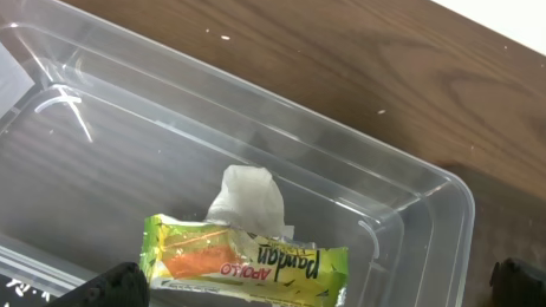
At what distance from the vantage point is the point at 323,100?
0.350m

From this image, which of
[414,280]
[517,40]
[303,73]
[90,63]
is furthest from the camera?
[517,40]

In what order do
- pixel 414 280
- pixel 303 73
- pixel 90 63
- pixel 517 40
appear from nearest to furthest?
pixel 414 280, pixel 90 63, pixel 303 73, pixel 517 40

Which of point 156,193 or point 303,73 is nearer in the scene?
point 156,193

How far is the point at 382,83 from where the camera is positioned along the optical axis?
1.200 ft

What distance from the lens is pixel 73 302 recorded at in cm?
7.6

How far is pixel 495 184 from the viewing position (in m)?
0.334

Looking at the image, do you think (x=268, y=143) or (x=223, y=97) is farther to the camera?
(x=268, y=143)

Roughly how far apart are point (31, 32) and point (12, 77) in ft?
0.135

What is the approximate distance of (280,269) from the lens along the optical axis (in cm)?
24.1

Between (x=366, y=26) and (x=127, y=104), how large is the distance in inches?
9.65

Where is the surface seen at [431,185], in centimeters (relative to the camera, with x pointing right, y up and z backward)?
(10.0, -2.1, -23.2)

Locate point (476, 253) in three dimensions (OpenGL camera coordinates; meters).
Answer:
(0.172, -0.084, -0.306)

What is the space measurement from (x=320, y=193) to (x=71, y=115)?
20.4cm

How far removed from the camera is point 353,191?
0.297 meters

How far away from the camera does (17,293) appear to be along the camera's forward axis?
0.868 feet

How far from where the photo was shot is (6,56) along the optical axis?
0.280 m

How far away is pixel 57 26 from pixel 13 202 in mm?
126

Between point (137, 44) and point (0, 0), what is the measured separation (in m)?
0.091

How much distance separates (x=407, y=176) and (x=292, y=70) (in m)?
0.168

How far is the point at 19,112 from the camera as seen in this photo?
1.021 feet

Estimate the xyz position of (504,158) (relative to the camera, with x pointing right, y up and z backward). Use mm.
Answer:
(223, -5, -347)
